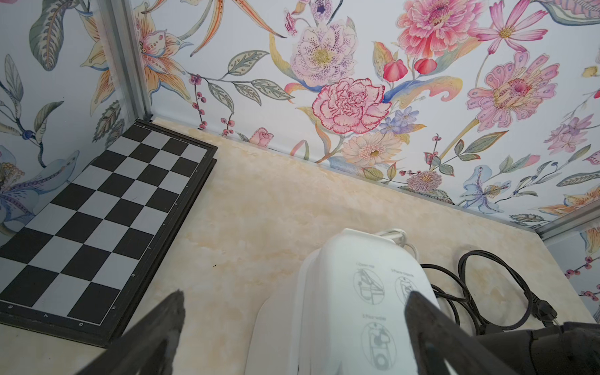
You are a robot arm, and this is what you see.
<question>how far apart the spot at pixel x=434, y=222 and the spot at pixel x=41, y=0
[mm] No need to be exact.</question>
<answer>798</answer>
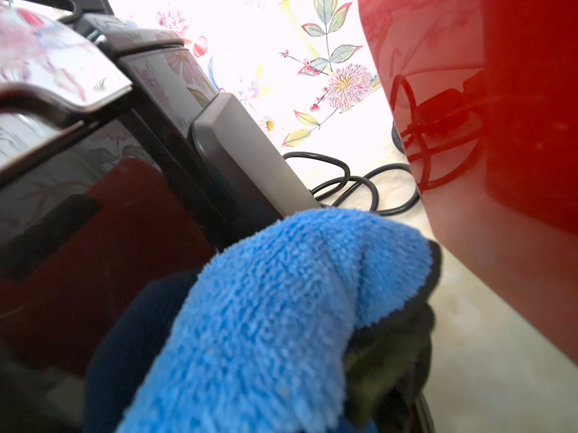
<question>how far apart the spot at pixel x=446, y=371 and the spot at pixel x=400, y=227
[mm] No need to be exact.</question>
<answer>139</answer>
